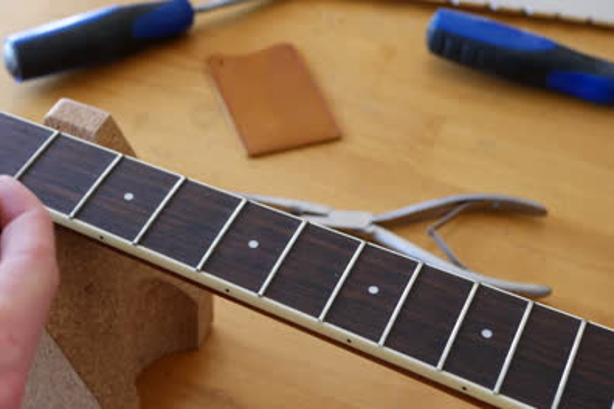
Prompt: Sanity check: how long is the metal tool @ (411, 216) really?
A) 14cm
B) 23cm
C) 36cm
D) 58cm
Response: A

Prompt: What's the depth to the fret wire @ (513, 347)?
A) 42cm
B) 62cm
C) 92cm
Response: A

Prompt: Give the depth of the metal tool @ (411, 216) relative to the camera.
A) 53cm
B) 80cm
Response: A

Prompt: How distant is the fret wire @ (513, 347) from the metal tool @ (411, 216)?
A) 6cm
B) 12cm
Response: B

